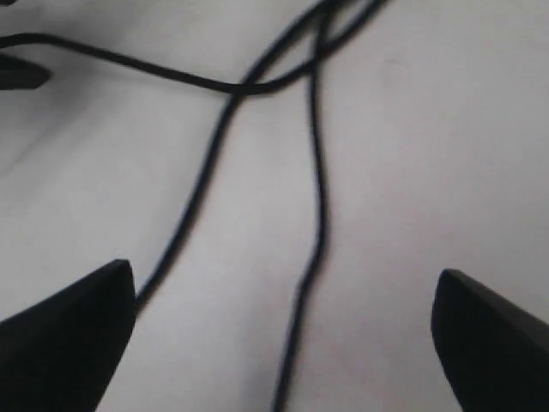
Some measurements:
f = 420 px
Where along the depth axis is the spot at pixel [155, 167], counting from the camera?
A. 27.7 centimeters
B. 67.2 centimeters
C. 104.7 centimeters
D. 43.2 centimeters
A
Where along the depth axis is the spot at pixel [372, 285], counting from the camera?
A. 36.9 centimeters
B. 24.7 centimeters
B
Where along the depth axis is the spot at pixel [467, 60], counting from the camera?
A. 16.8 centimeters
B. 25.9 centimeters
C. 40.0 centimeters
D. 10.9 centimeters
B
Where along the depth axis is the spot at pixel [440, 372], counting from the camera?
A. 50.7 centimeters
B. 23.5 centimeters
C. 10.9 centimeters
B
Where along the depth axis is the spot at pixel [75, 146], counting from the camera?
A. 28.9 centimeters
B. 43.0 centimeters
A
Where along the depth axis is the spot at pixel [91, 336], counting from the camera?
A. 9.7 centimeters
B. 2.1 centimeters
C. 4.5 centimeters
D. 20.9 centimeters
A
